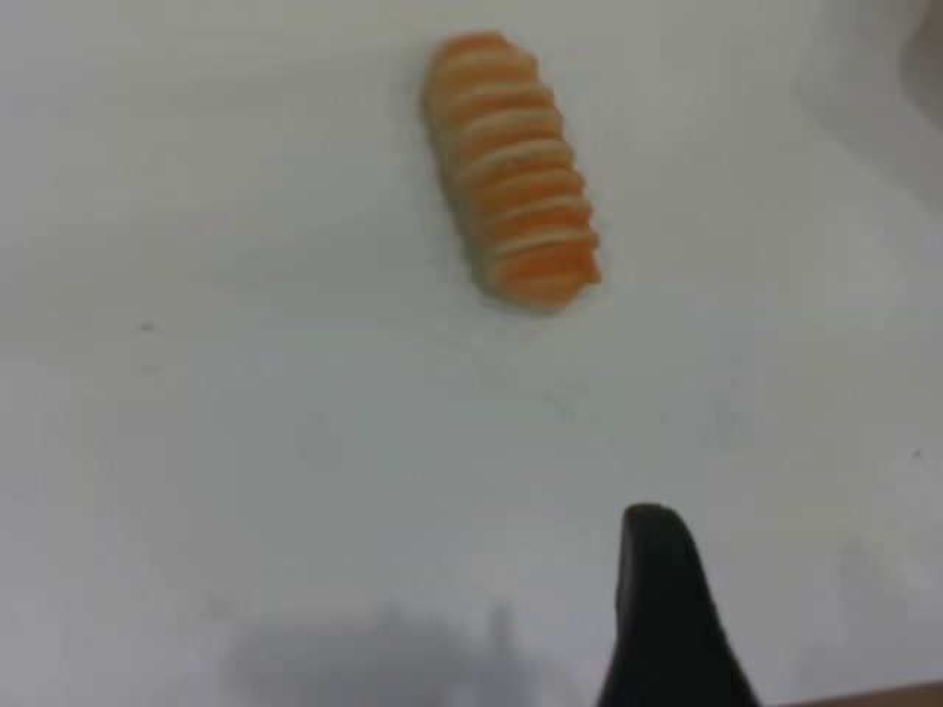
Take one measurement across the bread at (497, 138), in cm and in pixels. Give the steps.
True span: about 13.4 cm
Opposite edges: (462, 35), (556, 310)
Apparent span = sqrt((556 - 462)^2 + (310 - 35)^2) = 291 px
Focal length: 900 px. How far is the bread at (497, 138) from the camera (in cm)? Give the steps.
Depth = focal length * true span / apparent span = 900 * 13.4 / 291 = 41.4 cm
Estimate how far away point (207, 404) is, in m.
0.39
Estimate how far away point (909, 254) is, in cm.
45.8
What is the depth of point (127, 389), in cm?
39.3
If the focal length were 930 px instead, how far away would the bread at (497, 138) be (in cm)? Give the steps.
Depth = focal length * true span / apparent span = 930 * 13.4 / 291 = 42.8 cm
